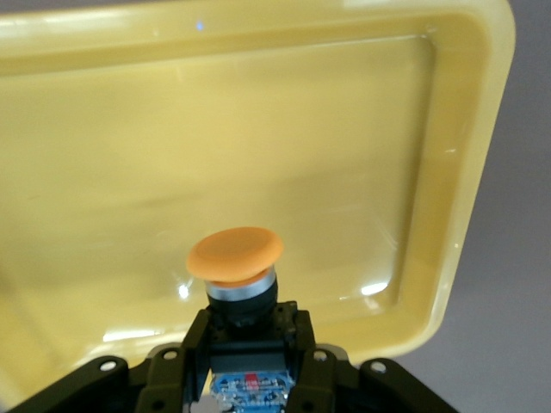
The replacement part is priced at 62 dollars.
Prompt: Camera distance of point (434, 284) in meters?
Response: 0.251 m

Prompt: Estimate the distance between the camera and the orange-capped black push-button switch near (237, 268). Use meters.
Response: 0.125 m

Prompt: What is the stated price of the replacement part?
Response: 62 dollars

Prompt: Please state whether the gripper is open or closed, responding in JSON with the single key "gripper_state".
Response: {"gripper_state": "closed"}

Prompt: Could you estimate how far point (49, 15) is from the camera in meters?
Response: 0.136 m

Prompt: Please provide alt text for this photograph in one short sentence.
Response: A black gripper holds an orange-capped push-button switch over a yellow tray.

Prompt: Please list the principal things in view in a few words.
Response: Yellow tray, orange-capped switch, black gripper, grey surface

